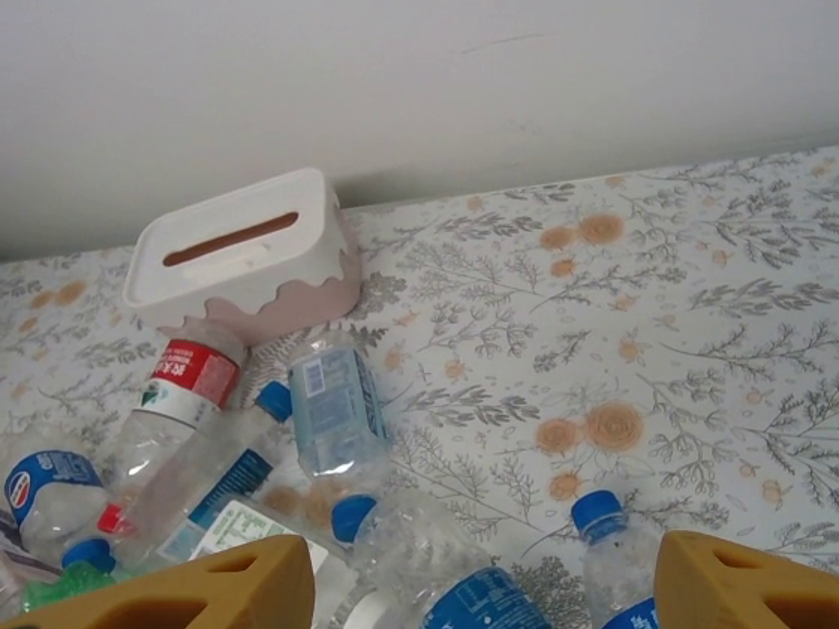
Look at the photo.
Q1. In a mirror-image copy of this picture, where would the loose-looking white cap at (375, 626) be relative to the blue-labelled bottle at (621, 554): right or left?
A1. right

Q2. If the robot kept only the right half of the image, would the blue-labelled bottle at (621, 554) still be visible?
A2. yes

Q3. Two boxes are each made to snugly fit one item, the loose-looking white cap at (375, 626) or the tissue box at (258, 259). Which box is made for the tissue box at (258, 259), the bigger box or the smaller box?
A3. the bigger box

Q4. Which would take less wrapping paper to cover completely, the loose-looking white cap at (375, 626) or the tissue box at (258, 259)?
A4. the loose-looking white cap

